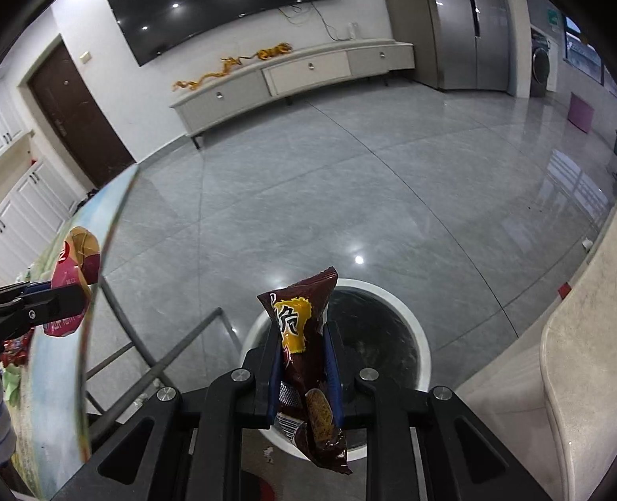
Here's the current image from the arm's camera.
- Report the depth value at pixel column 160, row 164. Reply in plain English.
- It's 64 in away.
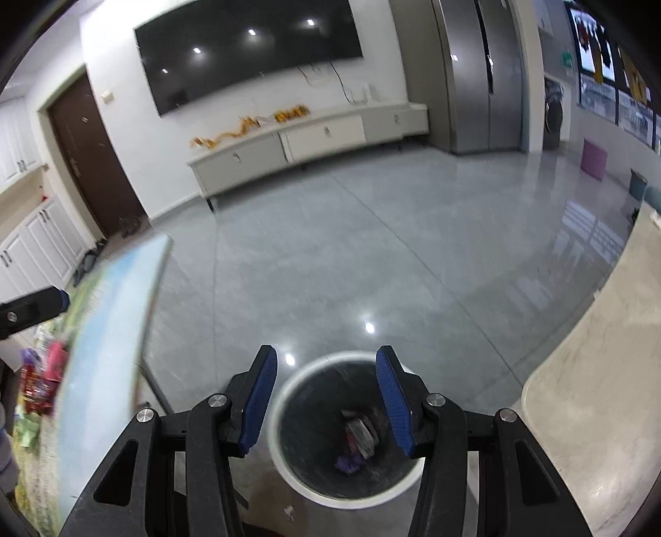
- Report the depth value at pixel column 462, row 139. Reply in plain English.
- It's 59 in away.
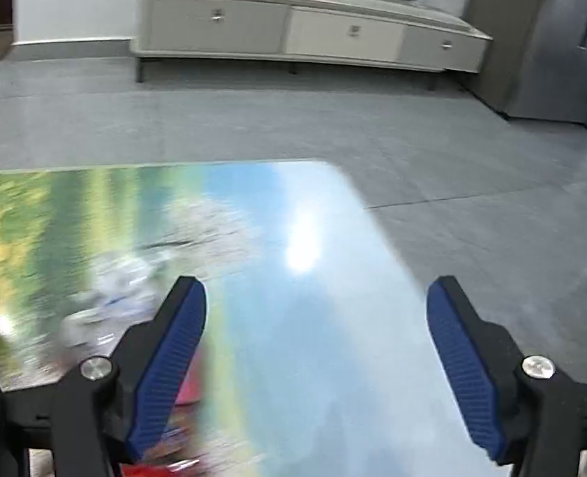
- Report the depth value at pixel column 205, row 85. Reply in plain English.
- It's 68 in away.
